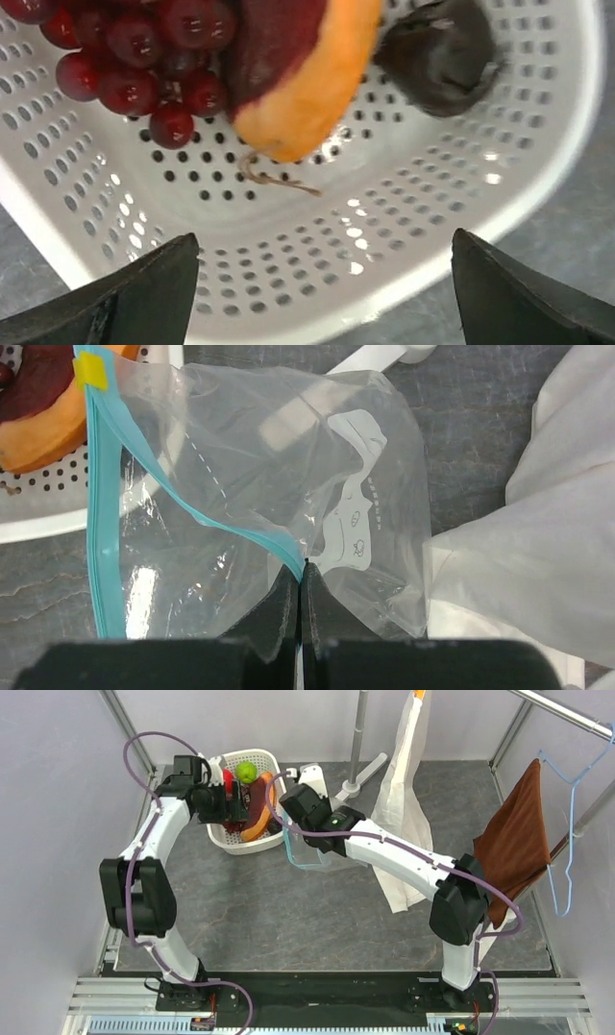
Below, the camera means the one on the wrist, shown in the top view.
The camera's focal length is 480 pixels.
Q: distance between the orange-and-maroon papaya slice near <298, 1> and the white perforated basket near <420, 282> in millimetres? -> 140 mm
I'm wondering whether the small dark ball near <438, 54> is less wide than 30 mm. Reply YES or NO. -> NO
